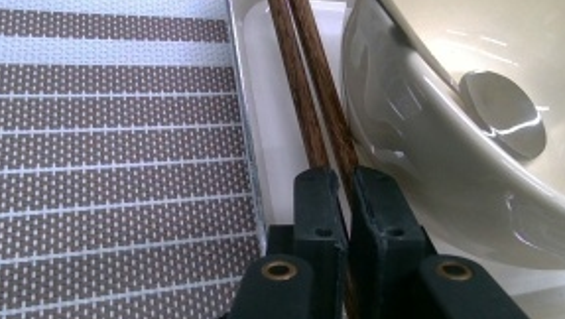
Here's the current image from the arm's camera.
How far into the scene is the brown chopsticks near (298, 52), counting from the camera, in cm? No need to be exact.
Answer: 13 centimetres.
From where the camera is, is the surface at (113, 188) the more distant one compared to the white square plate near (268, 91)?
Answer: Nope.
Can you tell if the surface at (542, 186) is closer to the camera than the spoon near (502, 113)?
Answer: Yep.
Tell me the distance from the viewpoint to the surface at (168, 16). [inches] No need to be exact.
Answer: 6 inches.
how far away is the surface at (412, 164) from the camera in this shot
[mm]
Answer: 97 millimetres.
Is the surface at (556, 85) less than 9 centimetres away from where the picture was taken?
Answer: Nope.
